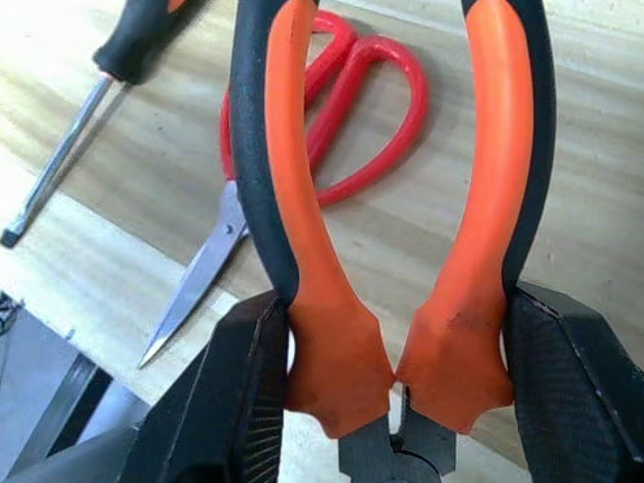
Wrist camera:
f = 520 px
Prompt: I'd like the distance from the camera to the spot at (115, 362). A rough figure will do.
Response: 21 centimetres

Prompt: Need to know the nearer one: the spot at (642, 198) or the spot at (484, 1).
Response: the spot at (484, 1)

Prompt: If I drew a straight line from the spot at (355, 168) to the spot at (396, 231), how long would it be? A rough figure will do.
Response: 3 centimetres

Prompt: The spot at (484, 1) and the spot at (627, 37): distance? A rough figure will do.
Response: 14 centimetres

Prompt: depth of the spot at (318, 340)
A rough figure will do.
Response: 9 centimetres

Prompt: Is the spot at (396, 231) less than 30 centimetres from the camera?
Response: yes

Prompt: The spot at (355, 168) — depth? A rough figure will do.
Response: 20 centimetres

